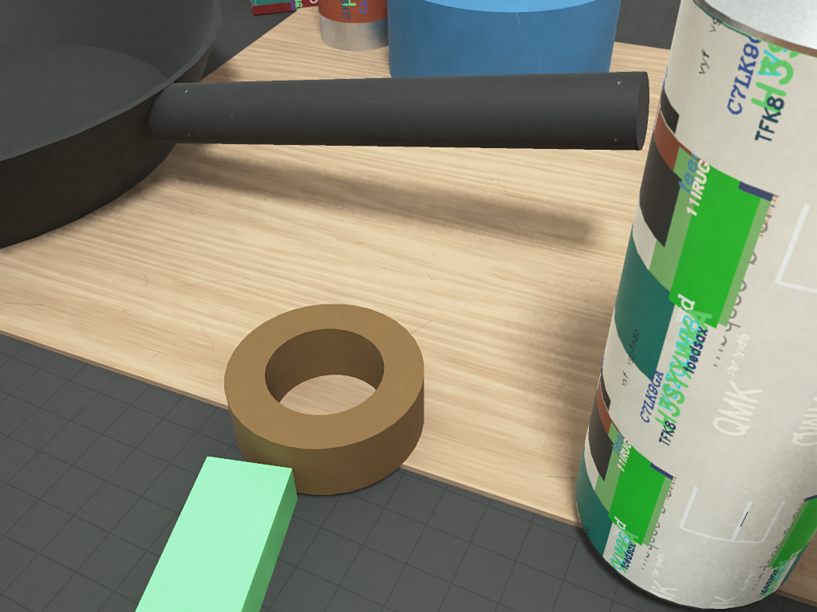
**Compute the depth difference, point x=252, y=547 minus point x=682, y=55. I need it in meters. Round it.**
0.06

**How do point x=385, y=347 and point x=684, y=105 compare, which is closer to the camera?**
point x=684, y=105

**What's the depth to point x=11, y=457? I need it in meters. Round it.**
0.21

**Not the pixel distance, the real one: how far is point x=385, y=347 from point x=682, y=55? I need it in meters. Round it.**
0.12

